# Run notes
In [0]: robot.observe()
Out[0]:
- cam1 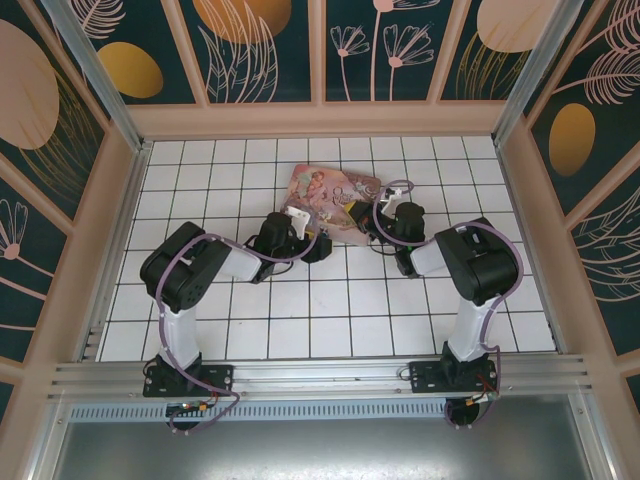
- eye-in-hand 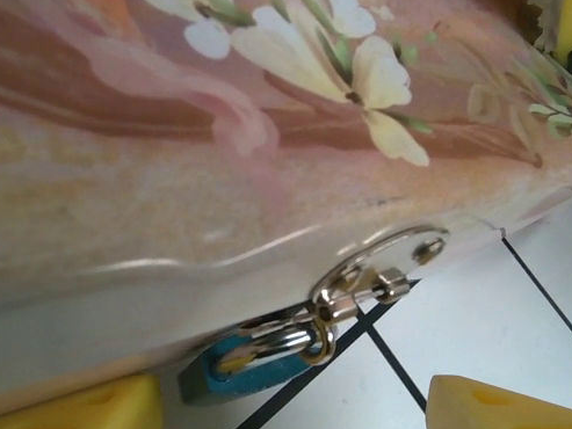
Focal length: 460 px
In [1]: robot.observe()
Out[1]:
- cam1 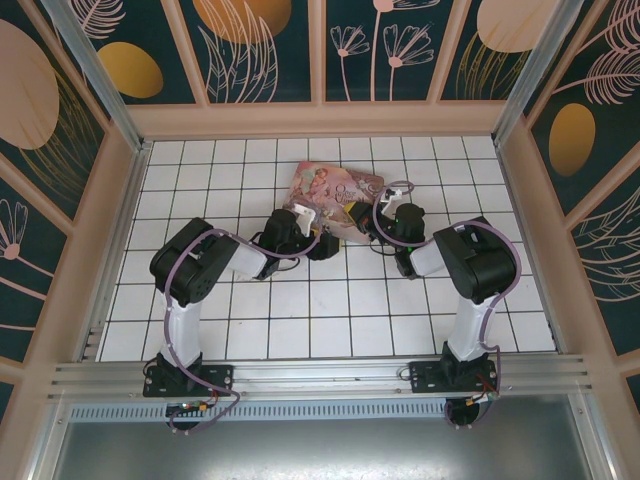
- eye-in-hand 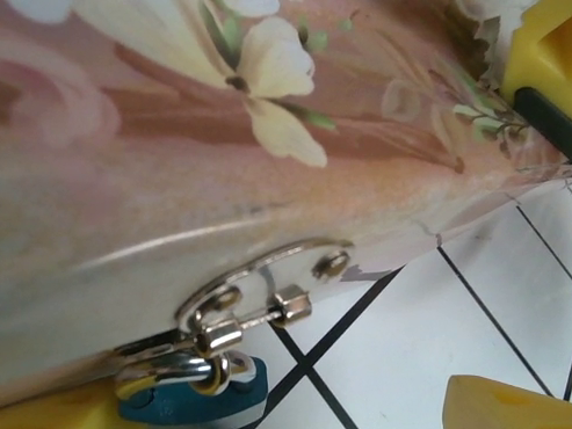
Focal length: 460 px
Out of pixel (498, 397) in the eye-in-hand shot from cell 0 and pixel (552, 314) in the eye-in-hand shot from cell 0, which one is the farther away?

Pixel (552, 314) in the eye-in-hand shot from cell 0

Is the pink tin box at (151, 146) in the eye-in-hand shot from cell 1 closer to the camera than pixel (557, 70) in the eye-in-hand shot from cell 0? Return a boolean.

True

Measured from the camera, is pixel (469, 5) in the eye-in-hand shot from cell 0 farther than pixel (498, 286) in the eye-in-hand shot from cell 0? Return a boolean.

False

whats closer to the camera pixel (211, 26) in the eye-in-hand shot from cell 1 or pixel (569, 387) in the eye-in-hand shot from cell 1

Pixel (211, 26) in the eye-in-hand shot from cell 1

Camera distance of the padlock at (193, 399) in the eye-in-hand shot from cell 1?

7.7 centimeters

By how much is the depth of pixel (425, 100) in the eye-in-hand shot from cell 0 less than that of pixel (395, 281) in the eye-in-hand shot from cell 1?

11.1 centimeters

